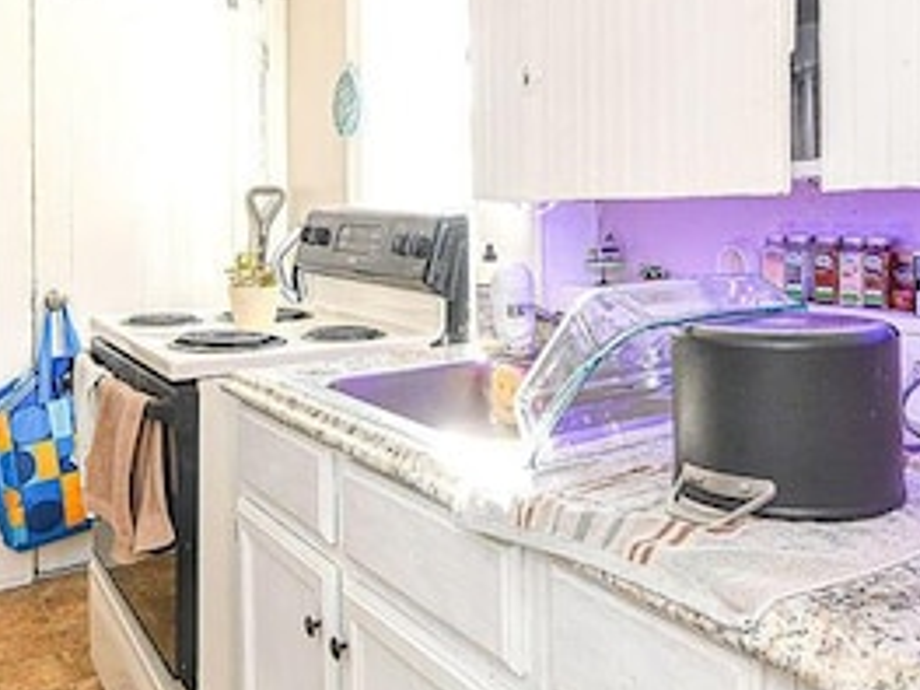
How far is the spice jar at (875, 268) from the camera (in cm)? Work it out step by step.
Opposite edges: (878, 236), (877, 309)
True size ~ 10.6 cm
Size in the image = sqrt((878 - 877)**2 + (309 - 236)**2) = 73 px
Focal length ~ 940 px
Distance = focal length * true size / size in the image = 940 * 10.6 / 73 = 136.5 cm
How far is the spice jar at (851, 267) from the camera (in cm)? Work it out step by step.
Opposite edges: (851, 236), (851, 308)
True size ~ 10.7 cm
Size in the image = 308 - 236 = 72 px
Distance = focal length * true size / size in the image = 940 * 10.7 / 72 = 139.7 cm
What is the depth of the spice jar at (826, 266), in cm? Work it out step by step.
Opposite edges: (825, 236), (824, 305)
True size ~ 10.5 cm
Size in the image = sqrt((825 - 824)**2 + (305 - 236)**2) = 69 px
Distance = focal length * true size / size in the image = 940 * 10.5 / 69 = 143.0 cm
